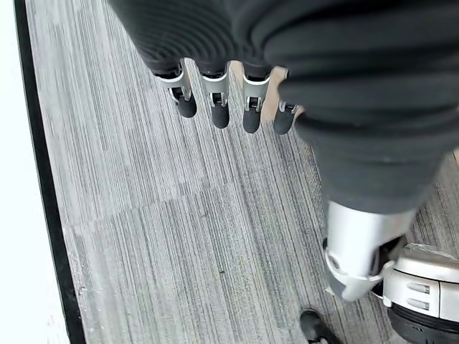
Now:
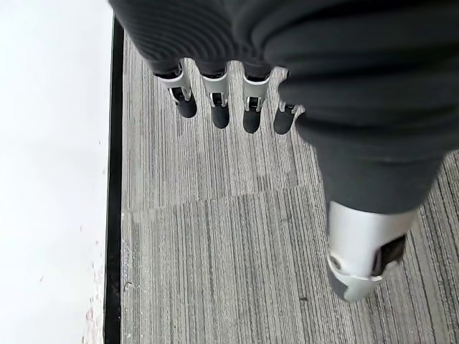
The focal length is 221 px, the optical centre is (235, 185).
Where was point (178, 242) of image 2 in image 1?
[120, 246]
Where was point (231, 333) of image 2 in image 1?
[173, 308]
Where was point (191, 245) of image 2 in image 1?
[132, 247]
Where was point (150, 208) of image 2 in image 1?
[90, 221]
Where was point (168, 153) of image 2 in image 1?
[98, 168]
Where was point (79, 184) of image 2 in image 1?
[13, 212]
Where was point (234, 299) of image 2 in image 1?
[173, 283]
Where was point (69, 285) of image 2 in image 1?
[25, 301]
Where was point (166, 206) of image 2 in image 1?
[103, 216]
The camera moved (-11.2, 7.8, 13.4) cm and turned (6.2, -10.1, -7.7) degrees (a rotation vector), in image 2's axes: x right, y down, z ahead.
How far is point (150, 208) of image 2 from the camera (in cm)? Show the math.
In image 1: (90, 221)
Lens distortion: small
Without the rotation = (90, 221) rotated by (-6.2, 10.1, 7.7) degrees = (134, 225)
Shift in y = 225 - 208 = 17 px
Pixels from centre = 225 - 185 = 40 px
Depth = (focal length * move down - pixels from centre * move ahead) / shift = (221 * 7.8 - 40 * 13.4) / 17 = (1723.8 - 536) / 17 = 1187.8 / 17 = 69.9 cm
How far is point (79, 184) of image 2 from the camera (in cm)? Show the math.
In image 1: (13, 212)
Lens distortion: small
Without the rotation = (13, 212) rotated by (-6.2, 10.1, 7.7) degrees = (75, 207)
Shift in y = 207 - 184 = 23 px
Pixels from centre = 207 - 185 = 22 px
Depth = (focal length * move down - pixels from centre * move ahead) / shift = (221 * 7.8 - 22 * 13.4) / 23 = (1723.8 - 294.8) / 23 = 1429 / 23 = 62.1 cm
